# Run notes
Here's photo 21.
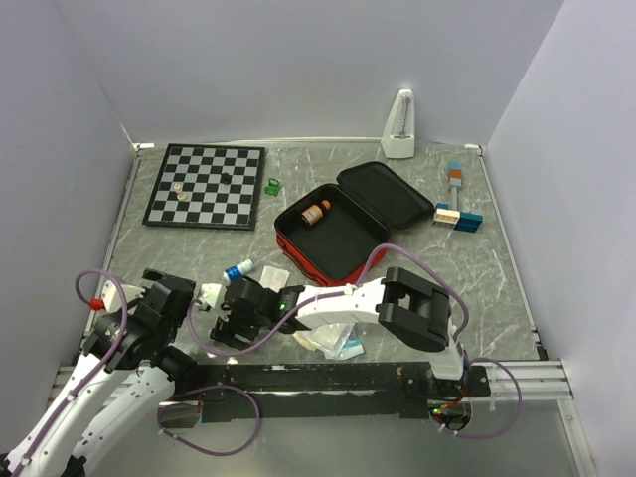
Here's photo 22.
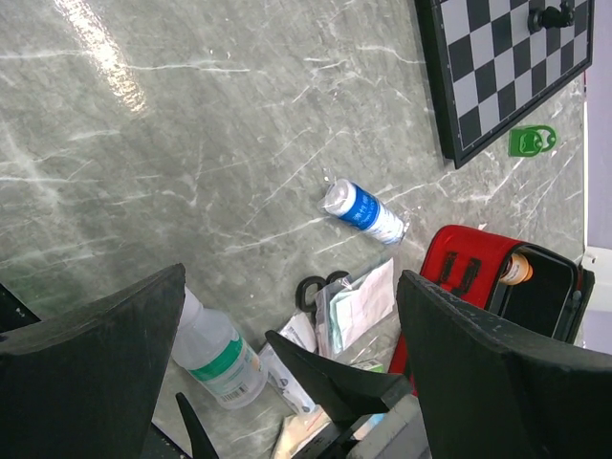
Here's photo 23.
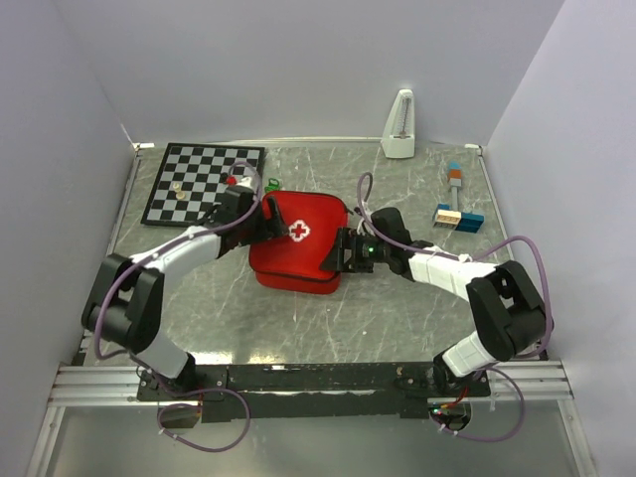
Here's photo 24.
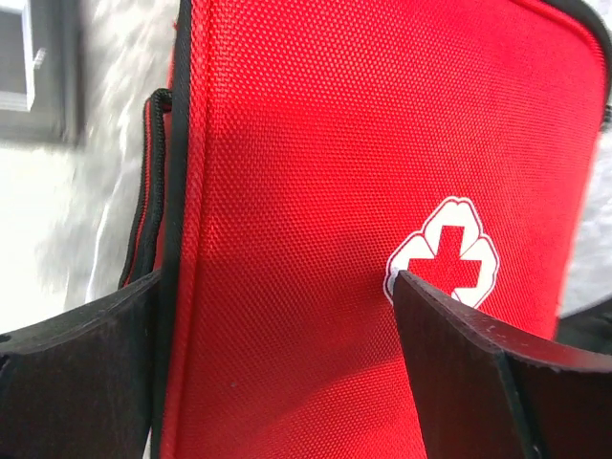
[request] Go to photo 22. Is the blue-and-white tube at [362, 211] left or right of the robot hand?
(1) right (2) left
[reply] (1)
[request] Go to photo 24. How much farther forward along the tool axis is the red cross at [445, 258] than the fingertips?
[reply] 0.5 inches
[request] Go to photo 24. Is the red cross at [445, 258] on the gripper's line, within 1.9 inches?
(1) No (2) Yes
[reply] (1)
